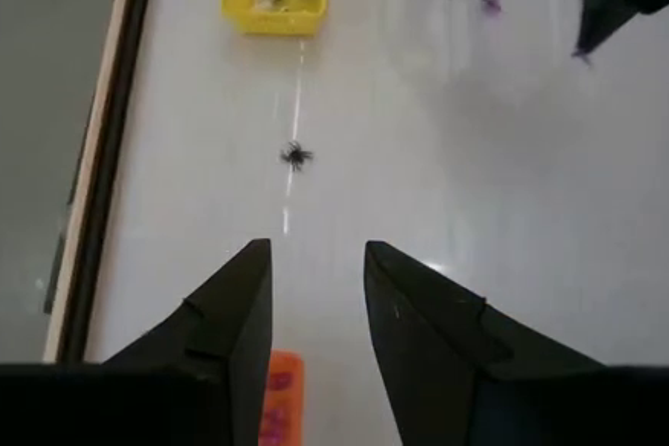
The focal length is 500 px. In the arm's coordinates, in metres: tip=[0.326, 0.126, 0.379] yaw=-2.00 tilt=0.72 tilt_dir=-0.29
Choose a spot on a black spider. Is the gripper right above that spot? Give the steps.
Black spider: at (295, 156)
Spot straight below the gripper: (338, 338)
Gap right in the image ≈ -0.036 m
Gap up in the image ≈ 0.182 m
Image right, in the arm's axes = (cos(yaw), sin(yaw)) = (cos(-2.00), sin(-2.00)) = (-0.416, -0.909)
Image up, in the arm's axes = (-sin(yaw), cos(yaw)) = (0.909, -0.416)
Move = gap right × image right + gap up × image up = -0.036 × (-0.416, -0.909) + 0.182 × (0.909, -0.416) = (0.180, -0.043) m
Target = tip + move = (0.326, 0.126) + (0.180, -0.043) = (0.506, 0.083) m
Length of the move = √(0.180² + (-0.043)²) = 0.185 m
Lined up (within 0.02 m)? 0.185 ≥ 0.02, so no
